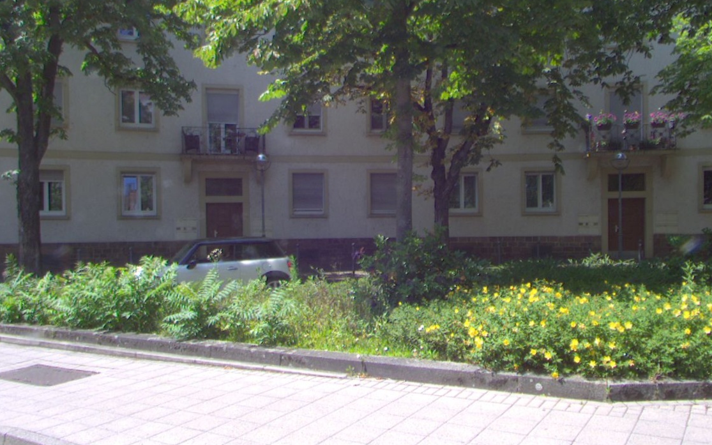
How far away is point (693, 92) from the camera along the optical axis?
19.0m

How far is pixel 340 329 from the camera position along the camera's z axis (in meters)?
7.76

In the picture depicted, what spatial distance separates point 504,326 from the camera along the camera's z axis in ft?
18.6

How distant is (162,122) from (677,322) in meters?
20.5

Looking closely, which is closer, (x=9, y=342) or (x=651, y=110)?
(x=9, y=342)

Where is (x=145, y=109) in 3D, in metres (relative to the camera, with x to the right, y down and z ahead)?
(-7.73, -3.99, 23.05)

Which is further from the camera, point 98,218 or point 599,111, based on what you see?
point 599,111

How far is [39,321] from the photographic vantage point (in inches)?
364

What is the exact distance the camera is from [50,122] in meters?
18.1

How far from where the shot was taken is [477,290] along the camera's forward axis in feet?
21.6

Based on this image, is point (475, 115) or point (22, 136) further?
point (475, 115)

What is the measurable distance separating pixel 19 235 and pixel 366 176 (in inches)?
488

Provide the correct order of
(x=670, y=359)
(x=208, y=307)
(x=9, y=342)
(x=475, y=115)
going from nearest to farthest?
(x=670, y=359) < (x=208, y=307) < (x=9, y=342) < (x=475, y=115)

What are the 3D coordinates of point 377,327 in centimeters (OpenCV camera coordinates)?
(25, 118, 733)

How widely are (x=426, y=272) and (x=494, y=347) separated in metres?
2.49

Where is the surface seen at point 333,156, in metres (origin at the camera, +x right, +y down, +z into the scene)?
(-0.90, -2.41, 24.12)

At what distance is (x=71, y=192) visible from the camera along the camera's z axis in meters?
21.6

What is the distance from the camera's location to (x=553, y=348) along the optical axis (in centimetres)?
520

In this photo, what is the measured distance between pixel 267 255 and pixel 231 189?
11.2 meters

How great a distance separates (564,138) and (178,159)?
1451cm

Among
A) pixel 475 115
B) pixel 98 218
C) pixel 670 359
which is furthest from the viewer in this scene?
pixel 98 218

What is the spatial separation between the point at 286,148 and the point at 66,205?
26.3 ft

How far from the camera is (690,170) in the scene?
23.4 meters
